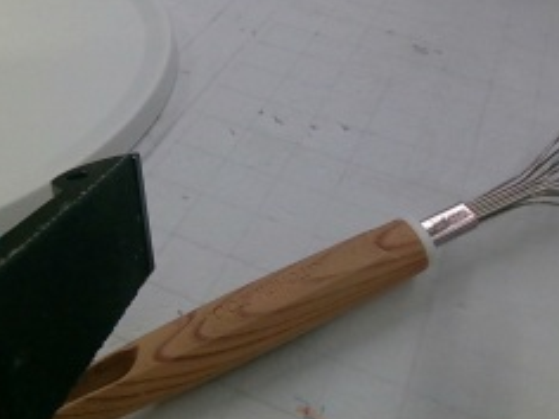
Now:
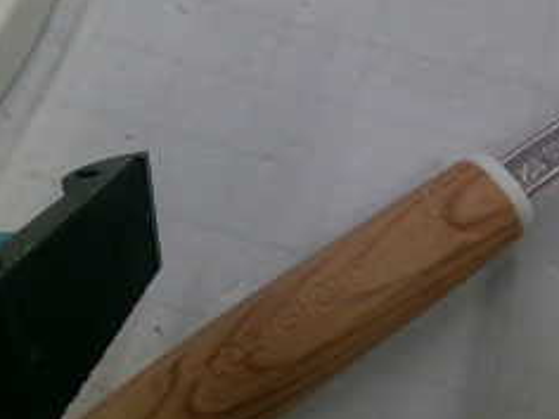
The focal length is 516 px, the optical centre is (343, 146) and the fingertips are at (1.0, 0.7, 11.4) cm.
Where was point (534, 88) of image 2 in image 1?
[455, 196]
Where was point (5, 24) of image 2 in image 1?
[126, 126]
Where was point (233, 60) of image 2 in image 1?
[259, 162]
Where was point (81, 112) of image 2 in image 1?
[158, 180]
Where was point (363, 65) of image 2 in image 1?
[342, 173]
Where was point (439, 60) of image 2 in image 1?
[393, 175]
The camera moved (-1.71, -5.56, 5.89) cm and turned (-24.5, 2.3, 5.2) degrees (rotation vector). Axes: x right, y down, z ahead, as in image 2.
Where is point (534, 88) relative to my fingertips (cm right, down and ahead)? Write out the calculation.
Match in image 1: (455, 196)
Lens distortion: small
With the camera's turn undone = (455, 196) rotated by (24.5, -2.3, -5.2) degrees = (433, -41)
Shift in y = -41 - 88 = -129 px
Pixels from centre = -41 - 146 = -187 px
Depth = (focal length * move down - pixels from centre * move ahead) / shift = (516 * (-5.56) - (-187) * 5.89) / (-129) = (-2868.96 - (-1101.43)) / (-129) = -1767.53 / (-129) = 13.7 cm
Right of the camera = (x - centre x) * depth / focal length = (534 - 343) * 13.7 / 516 = 5.1 cm
Down from the camera = (y - centre y) * depth / focal length = (88 - 146) * 13.7 / 516 = -1.5 cm
From the fingertips = (right, down, depth) - fingertips = (5.1, -1.5, 13.7) - (1.0, 0.7, 11.4) = (4.1, -2.2, 2.3) cm
Between the fingers? no
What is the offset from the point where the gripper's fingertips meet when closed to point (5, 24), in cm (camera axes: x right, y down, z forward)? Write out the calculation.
Match in image 1: (126, 126)
Lens distortion: small
With the camera's turn undone = (126, 126) rotated by (24.5, -2.3, -5.2) degrees = (63, -91)
Shift in y = -91 - 24 = -115 px
Pixels from centre = -91 - 146 = -237 px
Depth = (focal length * move down - pixels from centre * move ahead) / shift = (516 * (-5.56) - (-237) * 5.89) / (-115) = (-2868.96 - (-1395.93)) / (-115) = -1473.03 / (-115) = 12.8 cm
Right of the camera = (x - centre x) * depth / focal length = (5 - 343) * 12.8 / 516 = -8.4 cm
Down from the camera = (y - centre y) * depth / focal length = (24 - 146) * 12.8 / 516 = -3.0 cm
From the fingertips = (right, down, depth) - fingertips = (-8.4, -3.0, 12.8) - (1.0, 0.7, 11.4) = (-9.4, -3.7, 1.4) cm
Between the fingers? no
